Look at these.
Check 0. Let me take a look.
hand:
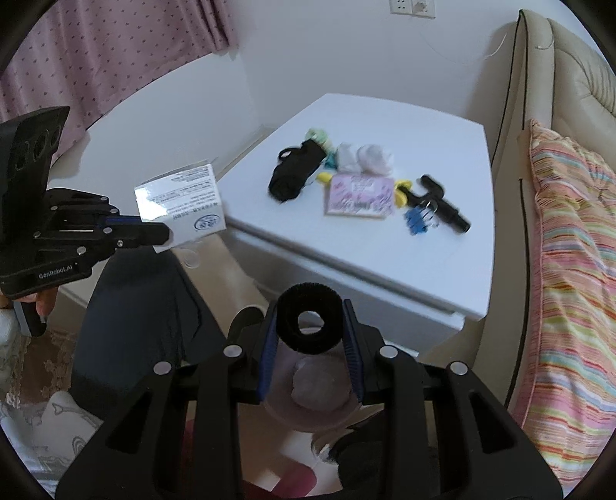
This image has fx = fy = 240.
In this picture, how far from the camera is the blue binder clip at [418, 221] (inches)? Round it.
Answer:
The depth is 8 inches.
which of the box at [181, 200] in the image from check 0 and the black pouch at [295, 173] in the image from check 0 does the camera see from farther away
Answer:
Probably the black pouch.
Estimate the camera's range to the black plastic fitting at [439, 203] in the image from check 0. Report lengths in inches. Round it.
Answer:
The black plastic fitting at [439, 203] in the image from check 0 sits about 8 inches away.
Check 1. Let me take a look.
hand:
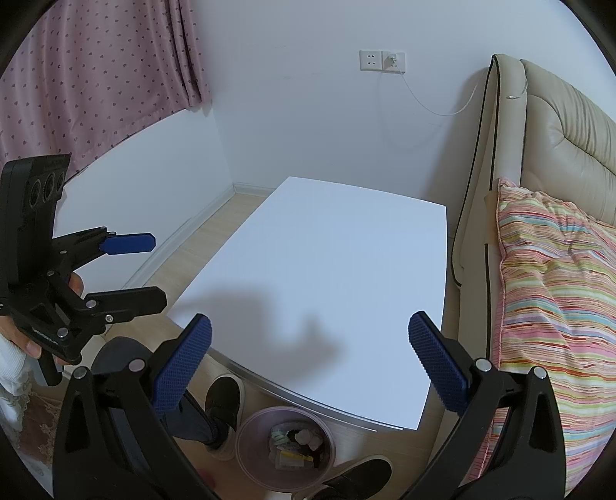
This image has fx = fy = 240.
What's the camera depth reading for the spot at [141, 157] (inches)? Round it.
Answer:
Approximately 33 inches.
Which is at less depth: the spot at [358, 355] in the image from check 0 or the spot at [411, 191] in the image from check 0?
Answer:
That would be the spot at [358, 355] in the image from check 0.
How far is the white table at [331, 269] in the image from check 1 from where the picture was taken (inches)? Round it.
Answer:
Approximately 13 inches.
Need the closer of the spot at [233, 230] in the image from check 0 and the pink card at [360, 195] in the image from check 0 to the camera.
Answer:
The pink card at [360, 195] in the image from check 0 is closer.
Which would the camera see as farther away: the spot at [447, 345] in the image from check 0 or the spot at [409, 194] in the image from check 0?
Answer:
The spot at [447, 345] in the image from check 0 is more distant.
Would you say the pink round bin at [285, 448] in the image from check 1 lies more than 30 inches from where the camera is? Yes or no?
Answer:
no
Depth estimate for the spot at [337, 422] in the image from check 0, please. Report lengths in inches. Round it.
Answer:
Looks like 13 inches.
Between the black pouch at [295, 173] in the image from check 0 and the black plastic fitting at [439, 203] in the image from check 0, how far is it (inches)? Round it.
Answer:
Close to 6 inches.
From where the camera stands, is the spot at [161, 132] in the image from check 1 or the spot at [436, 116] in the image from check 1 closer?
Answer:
Pretty sure it's the spot at [436, 116] in the image from check 1.
